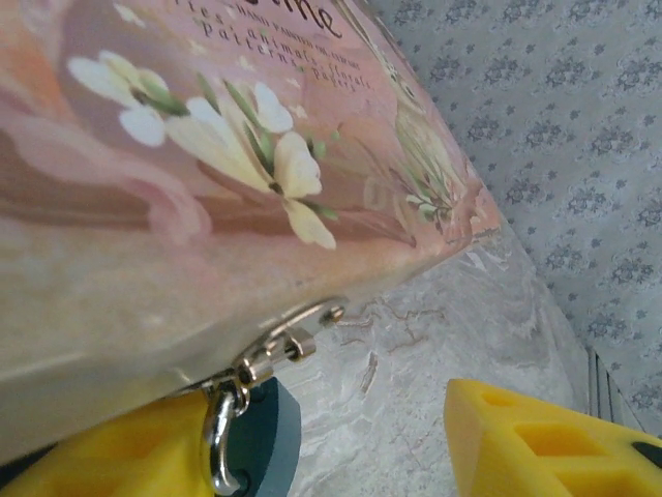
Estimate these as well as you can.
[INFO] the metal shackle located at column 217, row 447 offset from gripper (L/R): 2.3 cm to the left
